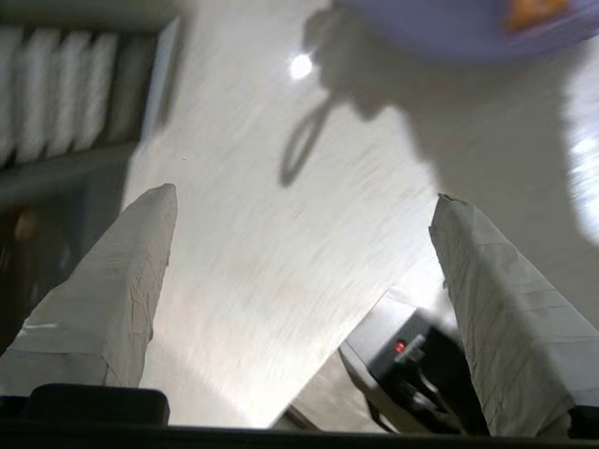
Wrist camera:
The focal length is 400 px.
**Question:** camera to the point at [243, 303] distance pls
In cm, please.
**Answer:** 38.5

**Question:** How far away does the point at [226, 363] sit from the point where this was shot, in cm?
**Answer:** 42.4

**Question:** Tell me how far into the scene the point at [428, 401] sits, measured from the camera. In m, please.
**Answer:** 1.034

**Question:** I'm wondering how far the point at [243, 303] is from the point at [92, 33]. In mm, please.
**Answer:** 256

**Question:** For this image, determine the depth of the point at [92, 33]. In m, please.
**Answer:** 0.223

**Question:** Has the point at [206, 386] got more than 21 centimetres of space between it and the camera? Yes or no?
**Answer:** yes

